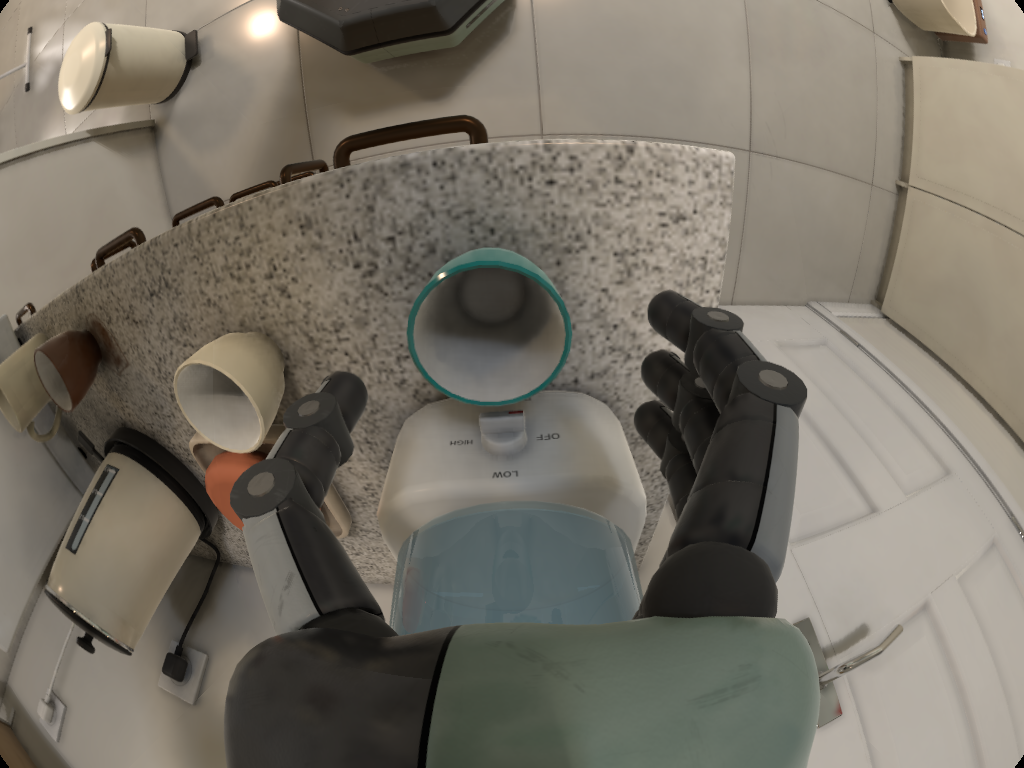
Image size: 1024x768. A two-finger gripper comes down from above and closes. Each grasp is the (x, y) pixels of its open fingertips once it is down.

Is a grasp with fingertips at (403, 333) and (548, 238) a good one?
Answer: Yes

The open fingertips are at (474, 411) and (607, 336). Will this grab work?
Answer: No

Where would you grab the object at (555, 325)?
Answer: [[413, 289], [569, 297]]

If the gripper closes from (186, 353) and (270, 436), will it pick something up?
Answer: Yes

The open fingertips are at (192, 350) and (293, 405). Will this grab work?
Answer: Yes

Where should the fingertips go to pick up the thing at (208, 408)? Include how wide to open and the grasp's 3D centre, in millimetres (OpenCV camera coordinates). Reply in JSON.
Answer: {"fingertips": [[194, 335], [286, 426]], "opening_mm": 90, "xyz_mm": [-180, -1, 207]}

